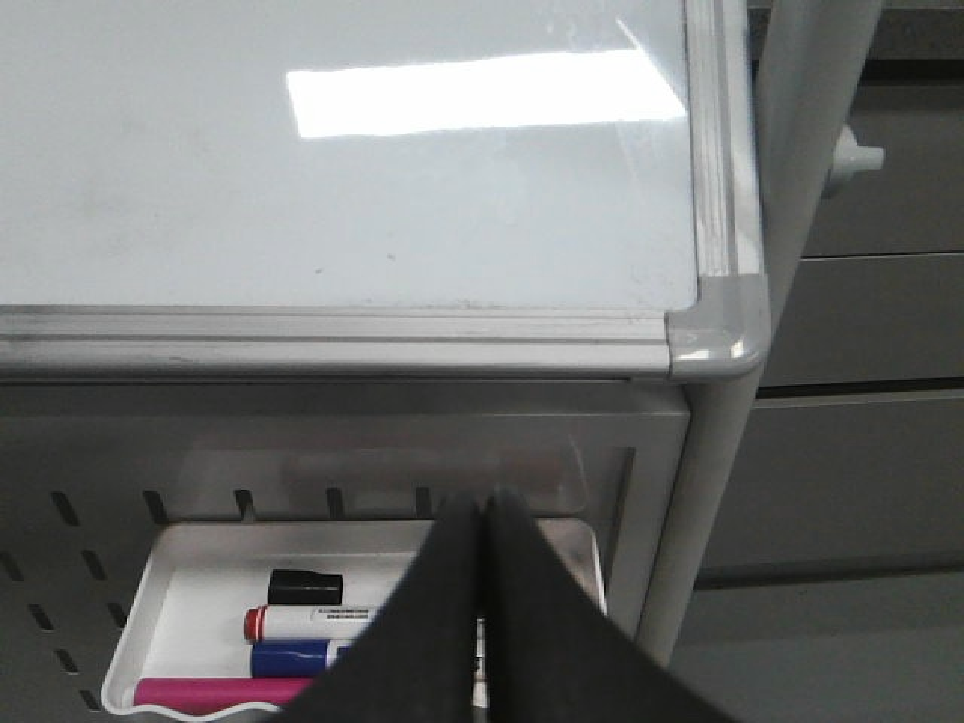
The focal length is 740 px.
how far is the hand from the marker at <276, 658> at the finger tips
23.4 cm.
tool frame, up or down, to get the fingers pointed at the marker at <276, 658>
Down.
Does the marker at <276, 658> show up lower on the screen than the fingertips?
Yes.
